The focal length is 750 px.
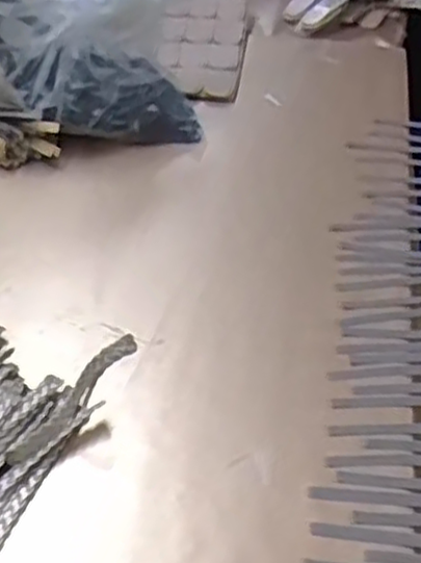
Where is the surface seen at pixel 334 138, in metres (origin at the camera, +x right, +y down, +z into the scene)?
(0.124, -0.142, 0.774)

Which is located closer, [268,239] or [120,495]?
[120,495]

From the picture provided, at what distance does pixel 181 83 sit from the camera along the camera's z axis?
81.7cm

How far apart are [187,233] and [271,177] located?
115mm

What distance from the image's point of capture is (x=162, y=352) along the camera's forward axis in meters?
0.55

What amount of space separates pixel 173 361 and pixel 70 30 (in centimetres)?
34.3

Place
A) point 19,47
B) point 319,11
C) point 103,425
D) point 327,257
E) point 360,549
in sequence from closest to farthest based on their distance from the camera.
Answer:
point 360,549, point 103,425, point 327,257, point 19,47, point 319,11

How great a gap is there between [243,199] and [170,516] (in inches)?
13.15

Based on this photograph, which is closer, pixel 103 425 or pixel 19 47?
pixel 103 425

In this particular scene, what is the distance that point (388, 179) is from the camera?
72.5 cm

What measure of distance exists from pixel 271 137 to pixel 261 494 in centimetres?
40.3

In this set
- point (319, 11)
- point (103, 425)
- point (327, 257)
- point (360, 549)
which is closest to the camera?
point (360, 549)

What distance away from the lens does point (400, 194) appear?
708 millimetres

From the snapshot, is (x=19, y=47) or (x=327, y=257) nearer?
(x=327, y=257)

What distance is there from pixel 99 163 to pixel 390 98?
0.33 metres

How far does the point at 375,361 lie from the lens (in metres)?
0.56

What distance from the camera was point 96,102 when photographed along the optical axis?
2.362 feet

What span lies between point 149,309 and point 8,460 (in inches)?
6.52

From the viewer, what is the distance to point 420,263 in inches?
25.15

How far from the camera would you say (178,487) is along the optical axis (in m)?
0.47

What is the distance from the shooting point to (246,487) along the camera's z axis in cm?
47.6

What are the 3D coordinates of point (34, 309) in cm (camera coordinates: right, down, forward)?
(-13.3, 2.1, 56.9)

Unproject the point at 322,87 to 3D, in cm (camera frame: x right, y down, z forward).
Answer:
(12.2, -21.0, 84.5)
